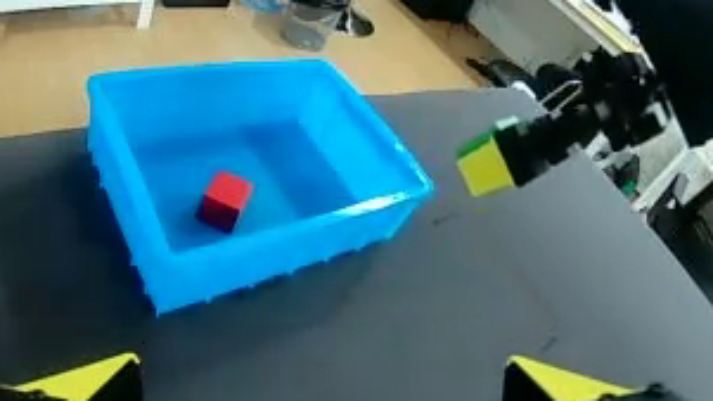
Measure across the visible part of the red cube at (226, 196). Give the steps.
Real span ≈ 4.2 cm
Edges: (211, 227), (236, 176)
Apparent span = sqrt((236 - 211)^2 + (227 - 176)^2) = 57 px
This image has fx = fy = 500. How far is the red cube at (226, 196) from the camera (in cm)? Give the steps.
Depth = focal length * real span / apparent span = 500 * 4.2 / 57 = 36.8 cm
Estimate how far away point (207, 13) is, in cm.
201.9
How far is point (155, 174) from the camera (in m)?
0.372
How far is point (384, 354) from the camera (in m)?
0.346
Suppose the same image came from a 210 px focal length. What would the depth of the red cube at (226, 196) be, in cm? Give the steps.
Depth = focal length * real span / apparent span = 210 * 4.2 / 57 = 15.5 cm
